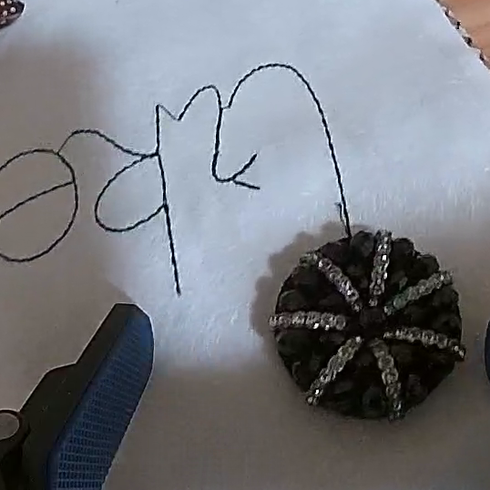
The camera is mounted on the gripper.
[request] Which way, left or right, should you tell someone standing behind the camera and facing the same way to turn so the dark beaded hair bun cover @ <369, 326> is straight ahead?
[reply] right
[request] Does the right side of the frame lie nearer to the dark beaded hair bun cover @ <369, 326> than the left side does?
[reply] yes
